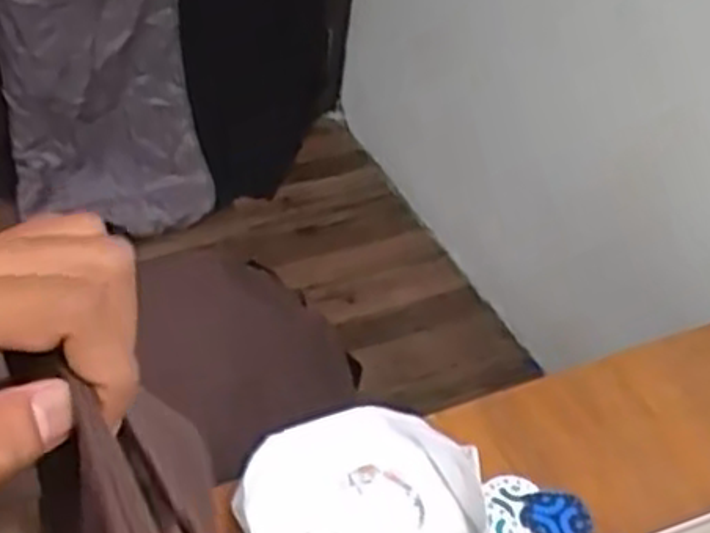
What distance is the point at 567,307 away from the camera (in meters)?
2.060

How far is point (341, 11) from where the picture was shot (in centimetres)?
250.1

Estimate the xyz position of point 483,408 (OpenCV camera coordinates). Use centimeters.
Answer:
(11.3, 12.9, 93.3)

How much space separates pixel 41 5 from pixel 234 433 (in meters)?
1.185

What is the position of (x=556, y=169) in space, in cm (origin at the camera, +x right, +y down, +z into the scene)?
(38.7, -19.2, 202.8)

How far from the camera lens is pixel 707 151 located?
1.922 metres

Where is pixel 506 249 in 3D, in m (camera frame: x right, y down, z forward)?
(0.304, -0.036, 2.126)

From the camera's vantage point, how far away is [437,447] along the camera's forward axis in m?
0.866

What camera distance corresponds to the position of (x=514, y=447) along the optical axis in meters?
0.922

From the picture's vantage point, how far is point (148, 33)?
81.45 inches

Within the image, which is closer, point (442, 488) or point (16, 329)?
point (16, 329)

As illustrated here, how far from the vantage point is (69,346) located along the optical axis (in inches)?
10.08

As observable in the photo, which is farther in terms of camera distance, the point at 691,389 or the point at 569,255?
the point at 569,255

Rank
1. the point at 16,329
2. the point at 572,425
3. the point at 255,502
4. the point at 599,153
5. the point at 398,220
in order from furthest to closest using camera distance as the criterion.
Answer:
the point at 398,220 → the point at 599,153 → the point at 572,425 → the point at 255,502 → the point at 16,329

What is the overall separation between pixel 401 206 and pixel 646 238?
0.569 metres

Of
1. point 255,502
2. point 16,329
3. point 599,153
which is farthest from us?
point 599,153

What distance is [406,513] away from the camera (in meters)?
0.853

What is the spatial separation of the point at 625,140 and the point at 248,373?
107.8 centimetres

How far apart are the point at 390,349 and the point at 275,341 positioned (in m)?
0.903

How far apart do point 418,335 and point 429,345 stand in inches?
1.29

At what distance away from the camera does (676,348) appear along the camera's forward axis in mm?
1004

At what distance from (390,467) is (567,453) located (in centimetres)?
17.1
